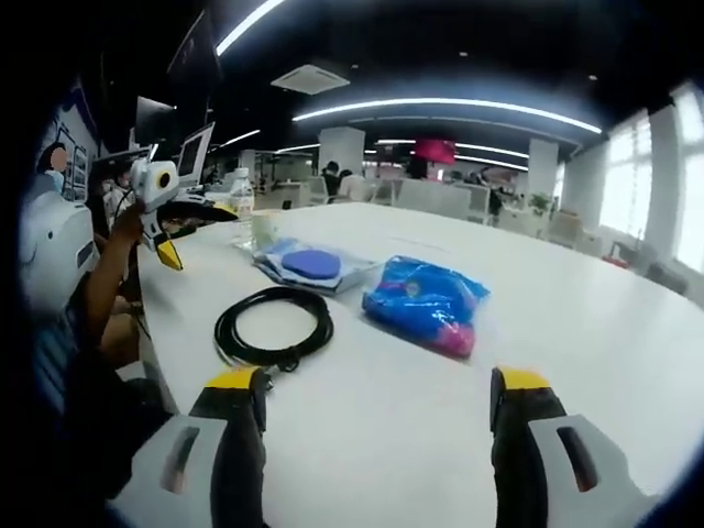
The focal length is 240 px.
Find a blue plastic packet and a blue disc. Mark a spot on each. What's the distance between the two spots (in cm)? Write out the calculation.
Blue plastic packet: pixel (426, 301), depth ≈ 24.0 cm
Blue disc: pixel (311, 263), depth ≈ 36.6 cm
Offset in the image plane ≈ 16.0 cm
Depth offset = 36.6 − 24.0 = 12.6 cm
Straight-line distance = √(offset in the image plane² + depth offset²) = √(16.0² + 12.6²) = 20.4 cm
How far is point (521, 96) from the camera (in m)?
2.333
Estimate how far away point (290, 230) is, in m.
0.614
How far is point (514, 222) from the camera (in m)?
2.675
